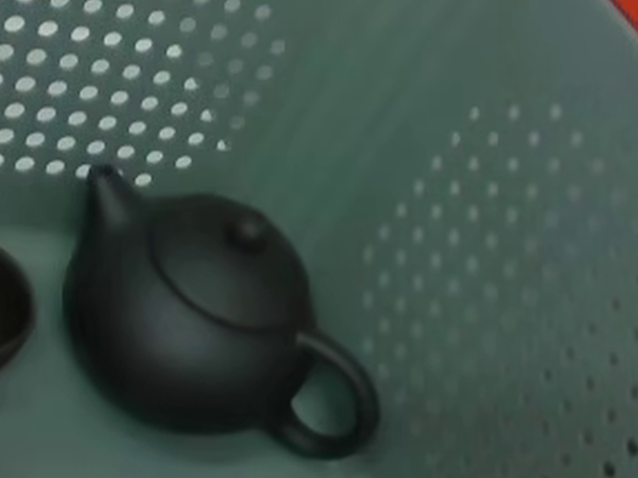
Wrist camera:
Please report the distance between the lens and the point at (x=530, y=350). Approx. 38.1 cm
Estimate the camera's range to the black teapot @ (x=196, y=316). Approx. 38.5 cm
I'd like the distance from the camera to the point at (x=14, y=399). Approx. 39.2 cm
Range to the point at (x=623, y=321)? Approx. 35.4 cm
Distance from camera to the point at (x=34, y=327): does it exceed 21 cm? Yes
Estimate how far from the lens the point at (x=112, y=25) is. Approx. 37.7 cm
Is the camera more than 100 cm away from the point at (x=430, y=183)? No
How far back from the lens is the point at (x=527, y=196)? Approx. 37.9 cm
